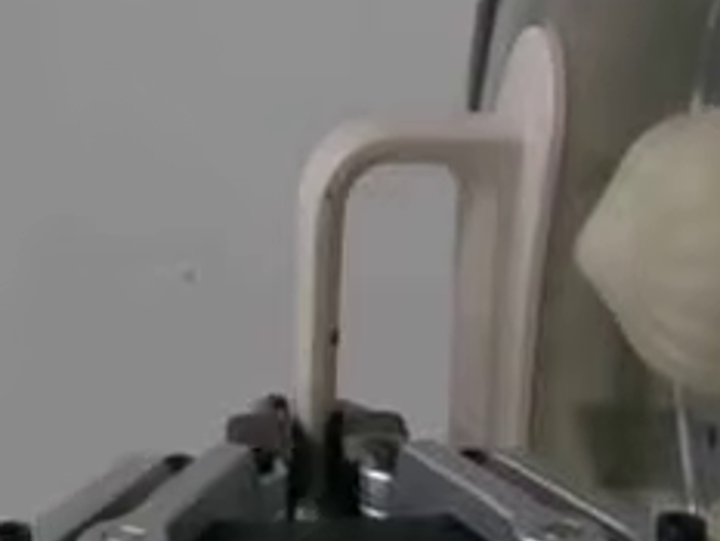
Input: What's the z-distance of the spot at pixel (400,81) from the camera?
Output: 19.1 inches
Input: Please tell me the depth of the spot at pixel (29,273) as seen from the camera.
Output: 19.6 inches
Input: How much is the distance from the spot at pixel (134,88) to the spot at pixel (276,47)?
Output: 2.8 inches
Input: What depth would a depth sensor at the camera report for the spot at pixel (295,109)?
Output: 19.0 inches
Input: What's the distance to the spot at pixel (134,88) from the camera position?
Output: 18.6 inches
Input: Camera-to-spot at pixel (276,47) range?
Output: 18.6 inches
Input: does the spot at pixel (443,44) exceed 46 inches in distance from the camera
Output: Nope
